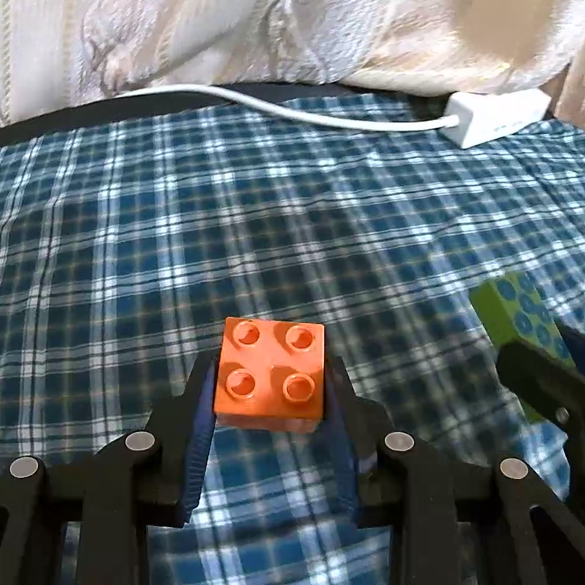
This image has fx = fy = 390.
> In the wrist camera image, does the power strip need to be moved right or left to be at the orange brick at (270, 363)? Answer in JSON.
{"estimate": "left"}
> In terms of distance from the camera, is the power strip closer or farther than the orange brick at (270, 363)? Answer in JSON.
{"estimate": "farther"}
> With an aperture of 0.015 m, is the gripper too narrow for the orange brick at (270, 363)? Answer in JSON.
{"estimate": true}
